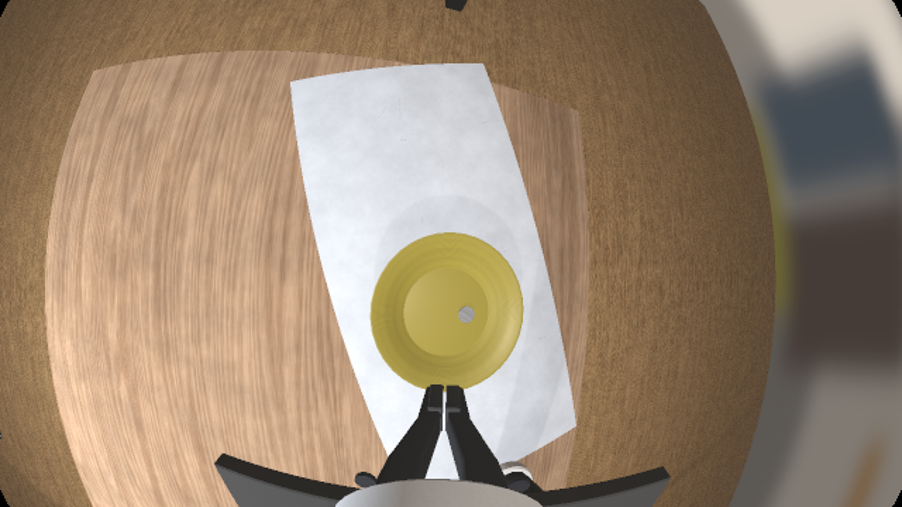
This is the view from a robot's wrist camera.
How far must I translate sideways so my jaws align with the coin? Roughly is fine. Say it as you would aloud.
right by two centimetres
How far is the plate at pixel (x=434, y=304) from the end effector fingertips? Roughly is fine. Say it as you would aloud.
twenty-seven centimetres
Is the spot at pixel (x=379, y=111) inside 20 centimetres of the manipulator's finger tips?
no
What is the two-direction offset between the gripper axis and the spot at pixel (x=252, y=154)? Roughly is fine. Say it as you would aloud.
left by twenty-five centimetres; up by fifteen centimetres
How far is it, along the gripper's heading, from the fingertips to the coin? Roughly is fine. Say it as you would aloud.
twenty-seven centimetres
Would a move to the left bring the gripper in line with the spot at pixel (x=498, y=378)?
no
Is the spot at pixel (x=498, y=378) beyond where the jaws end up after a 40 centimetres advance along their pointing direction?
no
